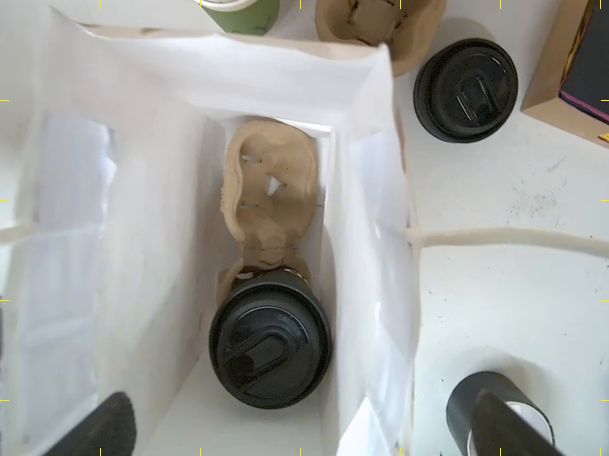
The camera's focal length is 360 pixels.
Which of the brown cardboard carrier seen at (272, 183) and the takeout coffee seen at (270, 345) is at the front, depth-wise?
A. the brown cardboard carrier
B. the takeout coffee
B
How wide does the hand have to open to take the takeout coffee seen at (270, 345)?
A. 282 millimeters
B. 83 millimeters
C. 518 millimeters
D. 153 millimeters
B
